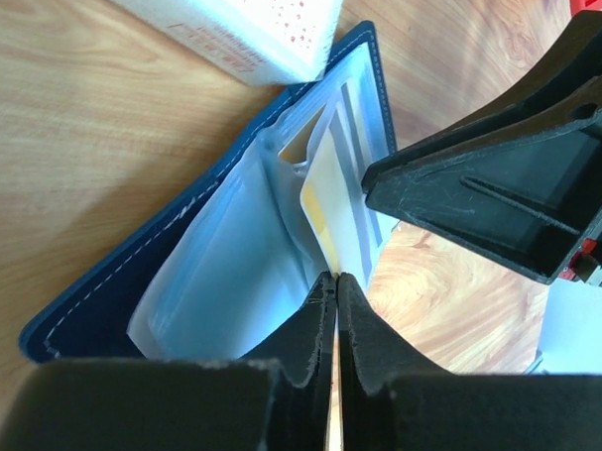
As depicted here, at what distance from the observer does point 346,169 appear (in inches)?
6.72

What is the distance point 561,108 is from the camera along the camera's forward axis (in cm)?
14.3

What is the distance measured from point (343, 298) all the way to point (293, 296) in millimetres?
52

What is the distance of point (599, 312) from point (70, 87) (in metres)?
0.77

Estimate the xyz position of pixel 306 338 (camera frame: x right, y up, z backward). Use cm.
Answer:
(0.1, -2.3, -8.8)

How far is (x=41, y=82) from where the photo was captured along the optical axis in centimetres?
10.1

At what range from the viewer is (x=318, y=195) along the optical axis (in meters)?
0.15

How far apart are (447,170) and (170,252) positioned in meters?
0.10

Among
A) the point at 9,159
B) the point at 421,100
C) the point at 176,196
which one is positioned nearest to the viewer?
the point at 9,159

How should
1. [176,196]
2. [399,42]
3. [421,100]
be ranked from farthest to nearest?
[421,100] → [399,42] → [176,196]

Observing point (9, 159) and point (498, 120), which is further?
point (498, 120)

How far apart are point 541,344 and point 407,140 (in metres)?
0.64

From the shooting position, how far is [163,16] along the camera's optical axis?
10.6 centimetres

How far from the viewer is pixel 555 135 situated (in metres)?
0.14

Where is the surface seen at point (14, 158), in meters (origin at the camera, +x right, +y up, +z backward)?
(-0.063, 0.015, -0.100)

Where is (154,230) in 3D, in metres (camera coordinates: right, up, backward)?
(-0.040, -0.001, -0.122)

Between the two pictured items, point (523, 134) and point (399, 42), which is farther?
point (399, 42)

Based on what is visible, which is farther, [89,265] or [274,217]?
[274,217]

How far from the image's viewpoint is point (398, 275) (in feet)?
0.81

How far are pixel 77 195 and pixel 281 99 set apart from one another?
7.1 cm

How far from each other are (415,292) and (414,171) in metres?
0.13

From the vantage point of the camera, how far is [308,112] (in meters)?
0.16

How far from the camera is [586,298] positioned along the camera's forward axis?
65.2cm
